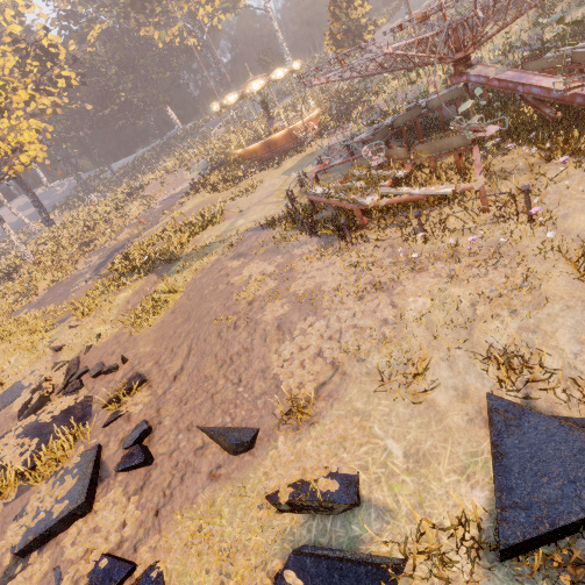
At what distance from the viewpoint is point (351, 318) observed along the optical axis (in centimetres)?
709

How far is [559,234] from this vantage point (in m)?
6.32

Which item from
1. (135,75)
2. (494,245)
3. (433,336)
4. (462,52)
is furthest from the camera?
(135,75)

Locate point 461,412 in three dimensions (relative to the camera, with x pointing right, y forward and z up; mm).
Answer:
(2225, 4860, -1575)

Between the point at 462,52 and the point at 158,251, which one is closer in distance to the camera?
the point at 462,52

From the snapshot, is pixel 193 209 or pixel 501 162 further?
pixel 193 209

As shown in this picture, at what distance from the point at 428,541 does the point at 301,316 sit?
15.3ft

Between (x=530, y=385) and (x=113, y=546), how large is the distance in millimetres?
6265

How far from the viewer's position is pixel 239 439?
6.03m

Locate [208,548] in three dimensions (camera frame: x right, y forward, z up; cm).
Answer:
(-106, 484, -326)

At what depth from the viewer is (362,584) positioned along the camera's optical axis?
3.78m

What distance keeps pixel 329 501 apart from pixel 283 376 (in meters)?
2.74

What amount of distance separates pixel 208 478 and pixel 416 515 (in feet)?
11.0

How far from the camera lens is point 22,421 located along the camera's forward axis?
9.72 m

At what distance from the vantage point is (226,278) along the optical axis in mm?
11484

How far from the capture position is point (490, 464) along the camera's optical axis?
4.17m

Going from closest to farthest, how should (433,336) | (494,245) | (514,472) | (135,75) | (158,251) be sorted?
1. (514,472)
2. (433,336)
3. (494,245)
4. (158,251)
5. (135,75)

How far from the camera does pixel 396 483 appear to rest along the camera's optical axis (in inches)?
176

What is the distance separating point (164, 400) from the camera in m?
8.13

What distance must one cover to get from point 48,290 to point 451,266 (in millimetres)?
27484

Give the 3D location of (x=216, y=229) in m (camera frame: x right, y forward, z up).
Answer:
(-3.49, 17.34, 2.93)

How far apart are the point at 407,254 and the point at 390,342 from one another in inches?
102

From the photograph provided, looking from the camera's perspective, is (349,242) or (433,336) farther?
(349,242)
